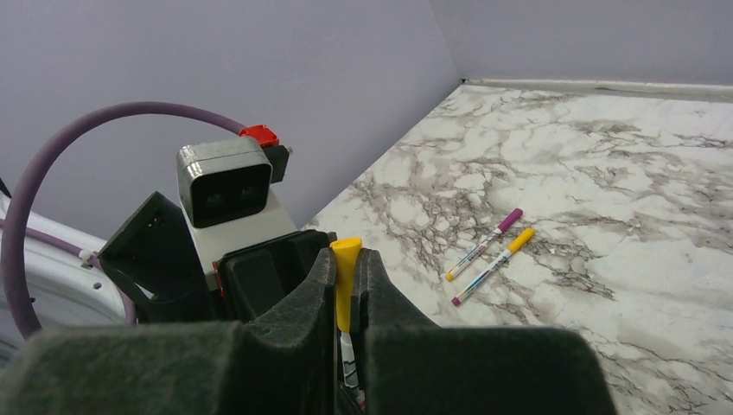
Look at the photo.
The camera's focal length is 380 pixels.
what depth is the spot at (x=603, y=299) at 390 mm
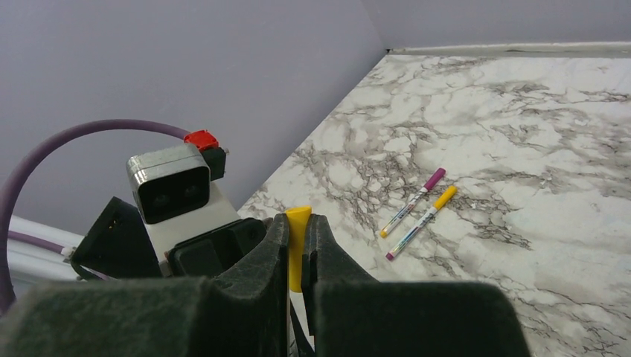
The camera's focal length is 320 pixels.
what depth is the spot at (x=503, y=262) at 374 mm
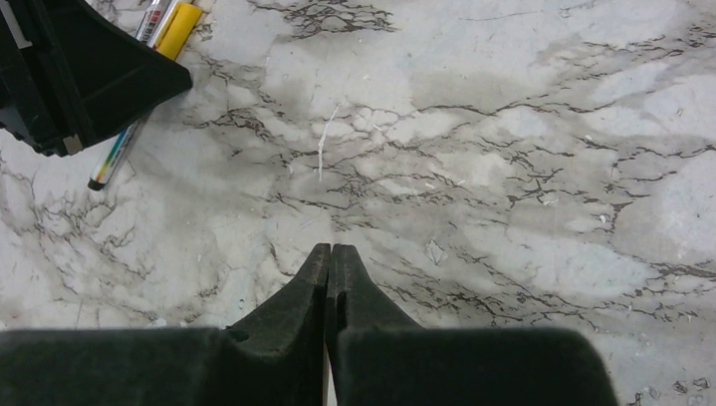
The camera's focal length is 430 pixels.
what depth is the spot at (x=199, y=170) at 265 mm
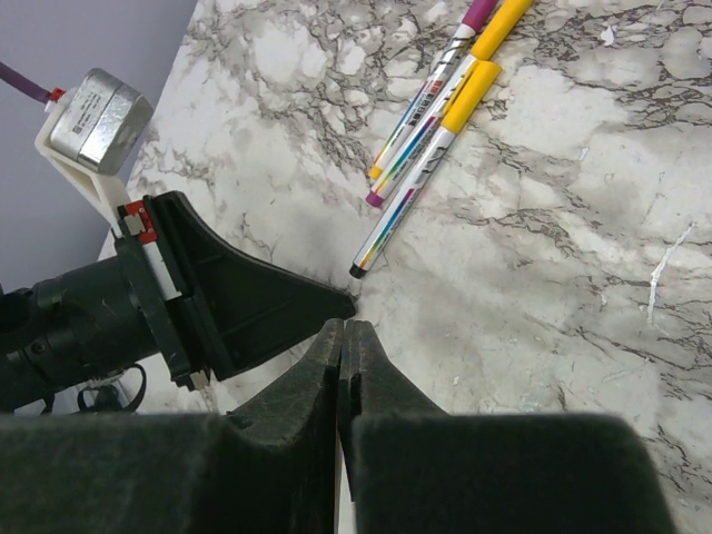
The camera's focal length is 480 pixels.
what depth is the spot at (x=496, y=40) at 253 mm
